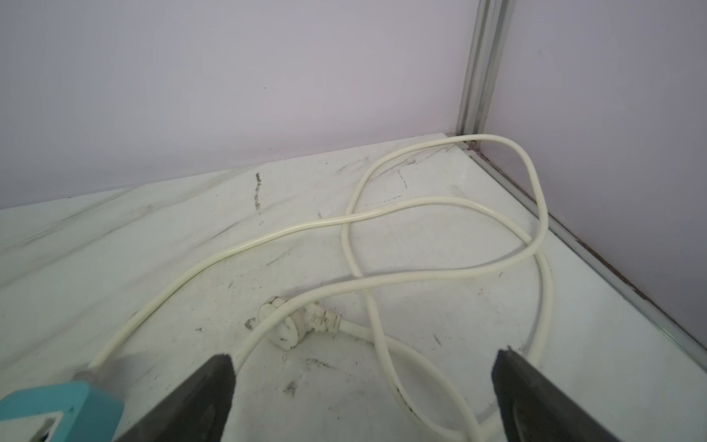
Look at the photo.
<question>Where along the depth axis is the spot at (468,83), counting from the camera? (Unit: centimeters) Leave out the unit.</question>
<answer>40.2</answer>
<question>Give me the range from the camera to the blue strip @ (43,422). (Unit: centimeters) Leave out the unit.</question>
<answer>14.5</answer>
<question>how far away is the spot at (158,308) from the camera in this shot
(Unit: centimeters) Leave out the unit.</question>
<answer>22.7</answer>
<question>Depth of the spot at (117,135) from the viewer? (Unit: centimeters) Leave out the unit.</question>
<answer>34.3</answer>
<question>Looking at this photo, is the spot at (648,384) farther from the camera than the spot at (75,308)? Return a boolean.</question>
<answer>false</answer>
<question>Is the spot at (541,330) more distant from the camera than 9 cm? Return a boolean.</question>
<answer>true</answer>
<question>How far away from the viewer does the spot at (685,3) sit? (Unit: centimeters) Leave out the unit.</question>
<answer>19.5</answer>
